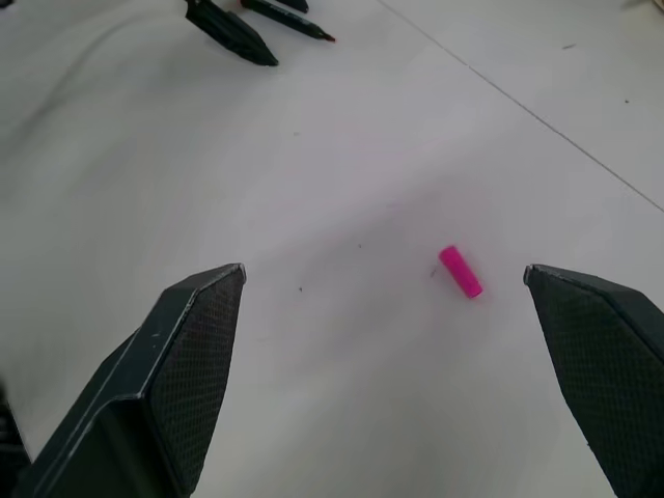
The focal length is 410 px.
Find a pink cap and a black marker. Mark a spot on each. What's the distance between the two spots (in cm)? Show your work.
Pink cap: at (450, 256), depth ≈ 23.6 cm
Black marker: at (301, 25), depth ≈ 35.9 cm
Difference in the image plane ≈ 22.3 cm
Depth difference = 35.9 − 23.6 = 12.3 cm
Distance = √(difference in the image plane² + depth difference²) = √(22.3² + 12.3²) = 25.5 cm
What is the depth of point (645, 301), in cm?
7.1
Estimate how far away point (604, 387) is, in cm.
7.2
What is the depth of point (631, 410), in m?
0.066
